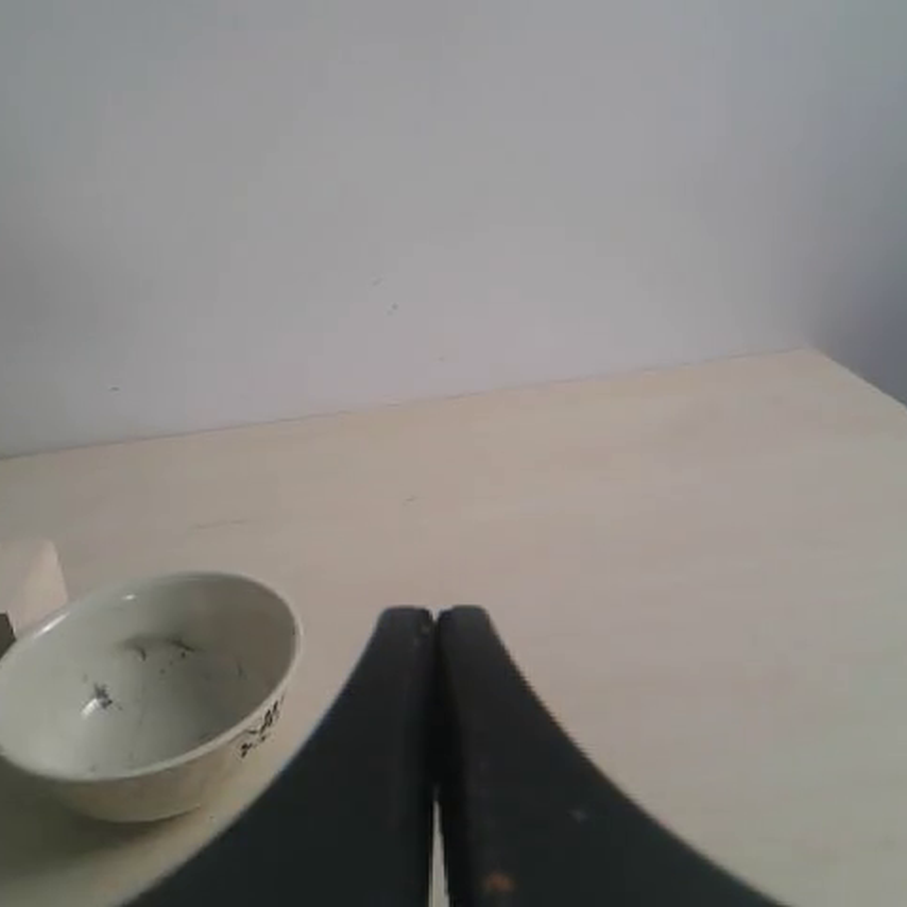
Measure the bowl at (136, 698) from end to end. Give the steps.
Actual span ≈ 12.3 cm
Edges: (47, 784), (252, 580)
Apparent span = √((252 − 47)² + (784 − 580)²) = 289 px
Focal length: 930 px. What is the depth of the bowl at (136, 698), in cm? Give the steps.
Distance from the camera = focal length × actual span / apparent span = 930 × 12.3 / 289 = 39.6 cm
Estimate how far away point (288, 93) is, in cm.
59.6
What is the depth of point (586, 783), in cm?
7.8
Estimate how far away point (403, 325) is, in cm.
68.3
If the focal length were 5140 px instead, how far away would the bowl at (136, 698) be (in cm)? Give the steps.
Distance from the camera = focal length × actual span / apparent span = 5140 × 12.3 / 289 = 218.8 cm
